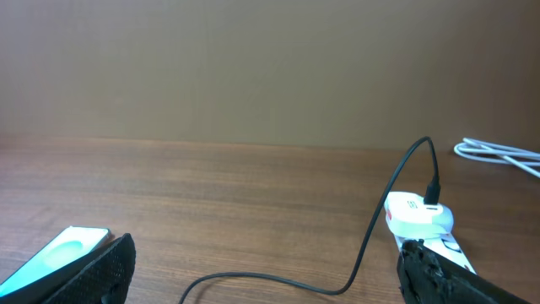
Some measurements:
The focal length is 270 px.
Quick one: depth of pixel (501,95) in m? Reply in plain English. Seen from the camera, pixel (501,95) lies at a depth of 0.544 m.
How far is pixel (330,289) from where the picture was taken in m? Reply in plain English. From where the picture was taken, pixel (330,289) is about 0.295 m away.
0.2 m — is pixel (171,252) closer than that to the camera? Nope
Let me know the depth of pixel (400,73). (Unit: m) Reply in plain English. The image puts pixel (400,73) at a depth of 0.552 m.
